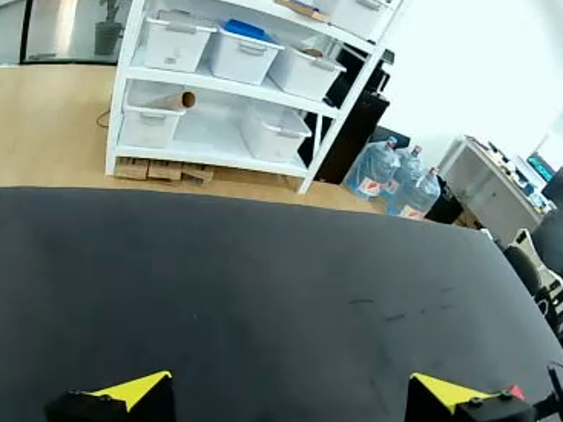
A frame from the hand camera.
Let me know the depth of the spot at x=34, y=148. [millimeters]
approximately 1414 millimeters
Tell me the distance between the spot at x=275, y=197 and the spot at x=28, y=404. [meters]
approximately 1.698 meters
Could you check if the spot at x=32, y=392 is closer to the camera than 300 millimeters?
yes
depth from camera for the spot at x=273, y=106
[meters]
approximately 1.827 meters
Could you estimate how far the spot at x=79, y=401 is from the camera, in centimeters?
approximately 6.0 centimeters
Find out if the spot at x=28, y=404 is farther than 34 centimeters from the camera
no
